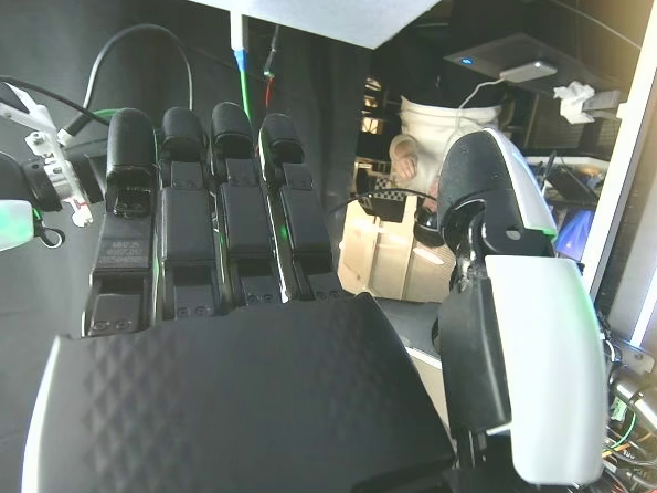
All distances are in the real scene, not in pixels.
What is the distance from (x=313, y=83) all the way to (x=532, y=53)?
1.865 ft

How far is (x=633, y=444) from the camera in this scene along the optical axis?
28.8cm

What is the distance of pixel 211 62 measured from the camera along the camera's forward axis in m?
0.703

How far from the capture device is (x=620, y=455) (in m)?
0.284

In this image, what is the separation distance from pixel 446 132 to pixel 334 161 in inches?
23.36

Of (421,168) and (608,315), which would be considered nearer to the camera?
(608,315)

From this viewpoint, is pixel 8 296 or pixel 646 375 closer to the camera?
pixel 646 375

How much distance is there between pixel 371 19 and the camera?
42.0cm

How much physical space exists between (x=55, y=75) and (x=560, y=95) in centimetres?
120.0

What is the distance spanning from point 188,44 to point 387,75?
1026 mm

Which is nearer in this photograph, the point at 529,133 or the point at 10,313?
the point at 10,313

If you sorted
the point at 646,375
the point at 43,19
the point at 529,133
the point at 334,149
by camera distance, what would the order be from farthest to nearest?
the point at 529,133
the point at 334,149
the point at 43,19
the point at 646,375

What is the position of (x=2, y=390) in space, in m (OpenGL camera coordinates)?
(-0.564, -0.248, -0.574)

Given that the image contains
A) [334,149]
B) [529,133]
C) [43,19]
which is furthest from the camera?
[529,133]

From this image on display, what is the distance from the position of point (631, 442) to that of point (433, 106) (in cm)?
138.7

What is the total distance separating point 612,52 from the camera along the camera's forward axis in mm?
789

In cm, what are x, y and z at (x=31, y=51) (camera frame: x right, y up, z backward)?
(-43.7, 28.8, -50.9)

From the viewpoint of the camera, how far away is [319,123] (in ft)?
3.576

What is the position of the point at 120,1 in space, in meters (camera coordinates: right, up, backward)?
(-0.333, 0.393, -0.564)

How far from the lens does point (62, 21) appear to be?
52.3 centimetres

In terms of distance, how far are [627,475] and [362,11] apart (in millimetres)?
532

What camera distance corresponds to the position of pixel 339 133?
3.785 feet

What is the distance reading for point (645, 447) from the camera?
0.937 feet
